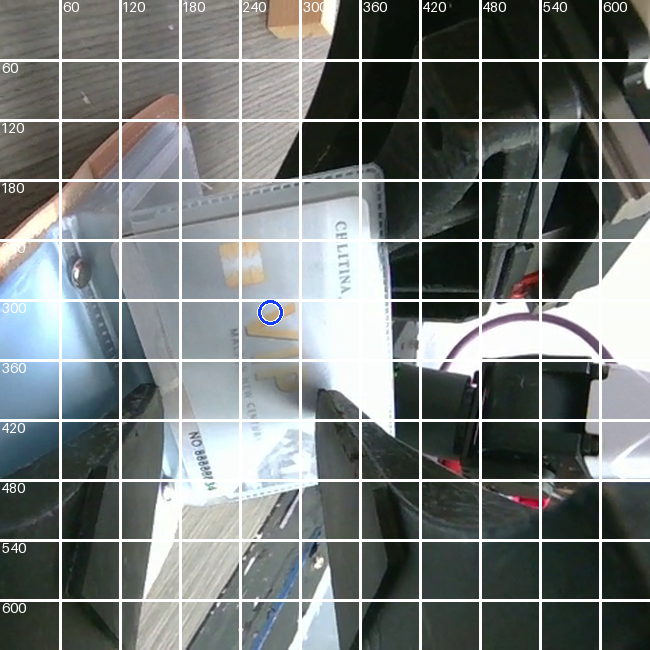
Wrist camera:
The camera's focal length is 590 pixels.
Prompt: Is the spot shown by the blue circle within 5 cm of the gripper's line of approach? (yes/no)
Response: Yes

